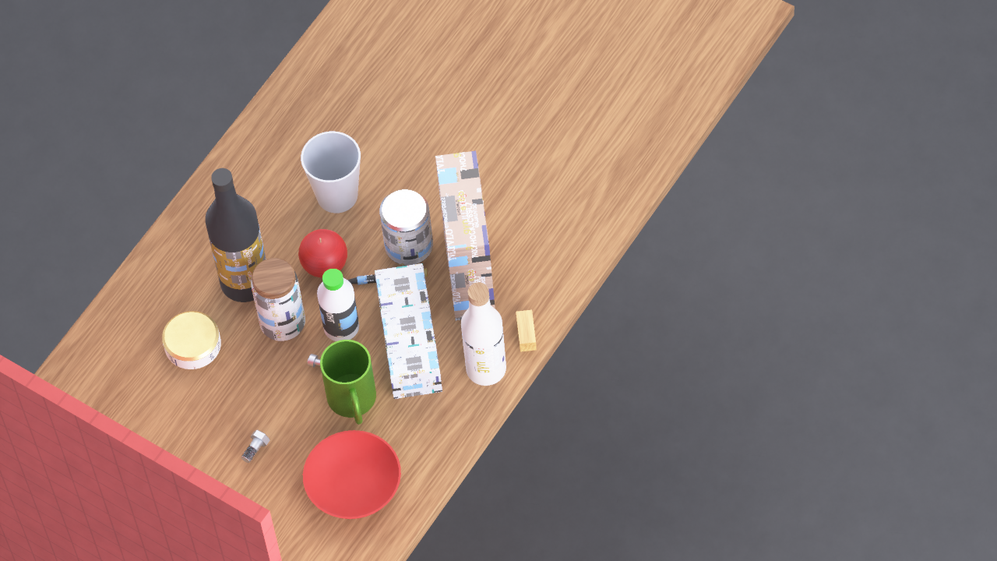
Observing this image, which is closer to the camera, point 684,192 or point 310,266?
point 310,266

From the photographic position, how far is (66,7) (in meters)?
6.34

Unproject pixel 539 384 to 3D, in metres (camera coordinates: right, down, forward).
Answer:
(0.073, 0.186, 5.890)

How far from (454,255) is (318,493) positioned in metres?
0.40

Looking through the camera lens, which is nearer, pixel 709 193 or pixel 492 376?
pixel 492 376

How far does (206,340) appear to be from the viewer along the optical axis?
16.068 feet

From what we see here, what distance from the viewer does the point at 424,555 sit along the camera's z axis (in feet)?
18.81

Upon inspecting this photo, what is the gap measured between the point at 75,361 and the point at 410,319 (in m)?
0.51

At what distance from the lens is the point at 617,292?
235.30 inches

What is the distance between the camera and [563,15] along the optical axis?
17.056ft

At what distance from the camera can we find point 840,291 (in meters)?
5.96

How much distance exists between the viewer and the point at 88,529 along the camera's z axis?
458.1 centimetres

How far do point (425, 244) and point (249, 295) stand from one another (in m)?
0.28

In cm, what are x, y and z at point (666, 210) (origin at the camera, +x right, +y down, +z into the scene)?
(30.9, -12.8, 605.7)

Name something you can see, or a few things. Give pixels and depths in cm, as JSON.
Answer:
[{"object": "bolt", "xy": [255, 445], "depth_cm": 482.4}, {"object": "can", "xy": [406, 227], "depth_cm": 489.2}]

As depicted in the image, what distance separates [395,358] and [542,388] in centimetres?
108.5

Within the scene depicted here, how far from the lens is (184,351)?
192.52 inches

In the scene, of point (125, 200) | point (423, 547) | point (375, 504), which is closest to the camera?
point (375, 504)
